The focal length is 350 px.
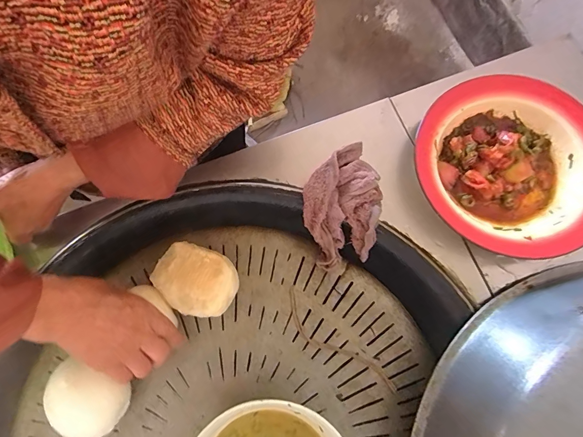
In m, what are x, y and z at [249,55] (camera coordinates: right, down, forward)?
(-0.035, -0.131, 0.282)

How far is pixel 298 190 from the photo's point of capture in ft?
1.51

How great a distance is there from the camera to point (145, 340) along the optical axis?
34.0cm

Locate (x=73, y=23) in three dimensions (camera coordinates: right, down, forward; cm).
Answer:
(-9.8, -8.8, 15.0)

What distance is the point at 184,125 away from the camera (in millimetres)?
323

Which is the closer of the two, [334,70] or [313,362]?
[313,362]

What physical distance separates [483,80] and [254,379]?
1.589 ft

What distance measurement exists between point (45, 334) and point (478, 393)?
41.7 centimetres

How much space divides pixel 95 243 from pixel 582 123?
2.063 feet

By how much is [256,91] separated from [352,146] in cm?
17.9

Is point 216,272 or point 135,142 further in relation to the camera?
point 216,272

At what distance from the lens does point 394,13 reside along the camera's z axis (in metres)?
1.37

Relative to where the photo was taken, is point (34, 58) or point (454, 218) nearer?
point (34, 58)

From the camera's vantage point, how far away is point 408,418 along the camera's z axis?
441 mm

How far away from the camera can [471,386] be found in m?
0.38

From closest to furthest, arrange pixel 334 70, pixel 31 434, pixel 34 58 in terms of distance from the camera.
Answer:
pixel 34 58 → pixel 31 434 → pixel 334 70

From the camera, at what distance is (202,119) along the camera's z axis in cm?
32.1

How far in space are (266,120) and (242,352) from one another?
3.217 ft

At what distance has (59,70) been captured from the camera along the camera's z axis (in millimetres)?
171

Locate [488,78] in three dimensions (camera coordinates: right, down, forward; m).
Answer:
(0.255, -0.183, 0.487)

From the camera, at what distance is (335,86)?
50.89 inches

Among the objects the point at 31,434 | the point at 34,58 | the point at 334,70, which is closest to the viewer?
the point at 34,58
